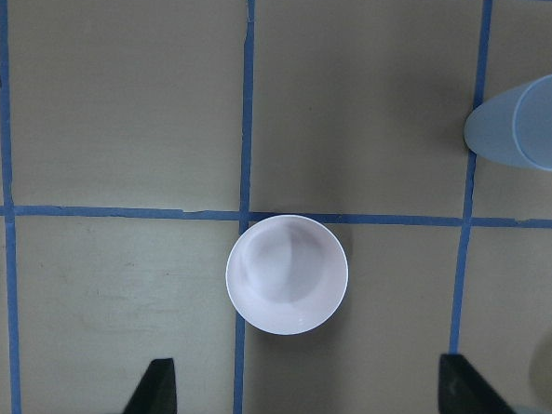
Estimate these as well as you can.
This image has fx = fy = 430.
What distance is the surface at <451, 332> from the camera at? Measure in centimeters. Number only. 48.6
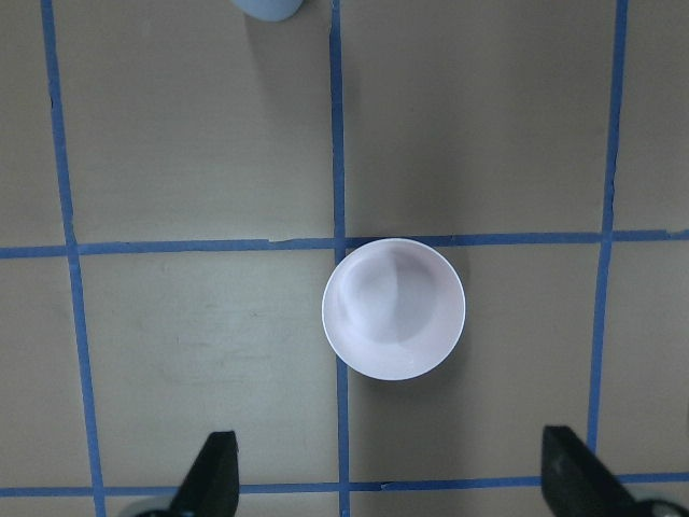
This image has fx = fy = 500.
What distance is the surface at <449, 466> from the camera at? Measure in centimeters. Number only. 48.8
